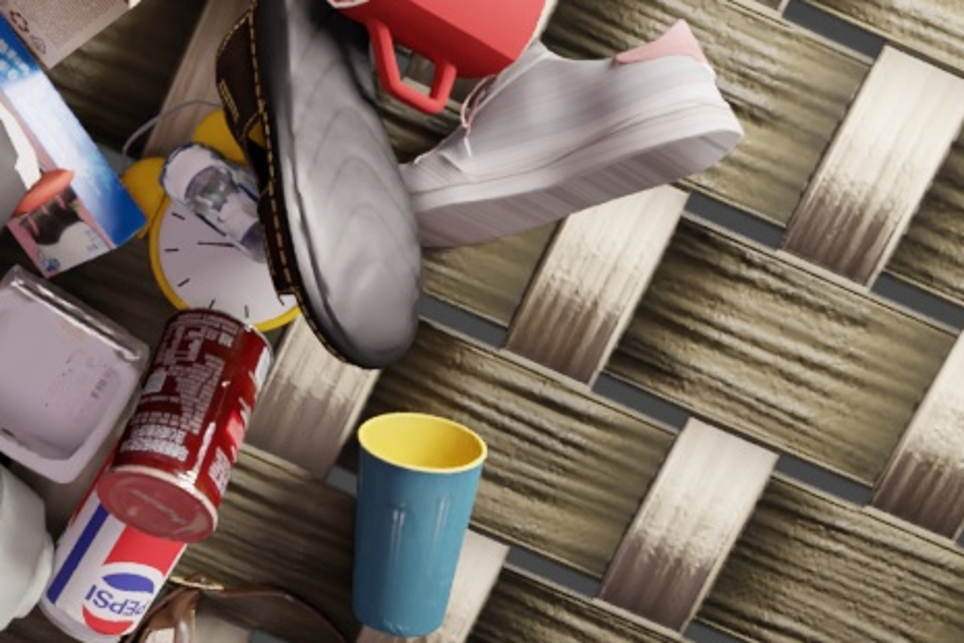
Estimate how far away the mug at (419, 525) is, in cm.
117.2
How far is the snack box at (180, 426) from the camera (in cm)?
111.2
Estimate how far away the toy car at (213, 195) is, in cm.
109.6
